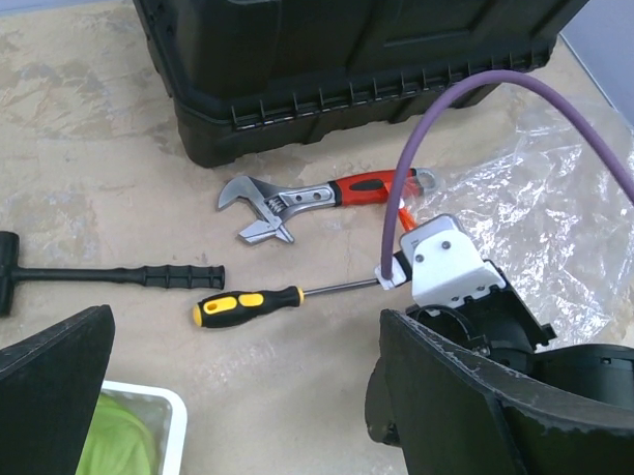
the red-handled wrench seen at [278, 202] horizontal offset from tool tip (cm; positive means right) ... +2
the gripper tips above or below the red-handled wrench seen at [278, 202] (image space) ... below
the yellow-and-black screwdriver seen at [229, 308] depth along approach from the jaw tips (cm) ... 14
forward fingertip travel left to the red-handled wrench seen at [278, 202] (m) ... 0.26
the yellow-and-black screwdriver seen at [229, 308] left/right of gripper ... left
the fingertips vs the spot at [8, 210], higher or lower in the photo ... lower
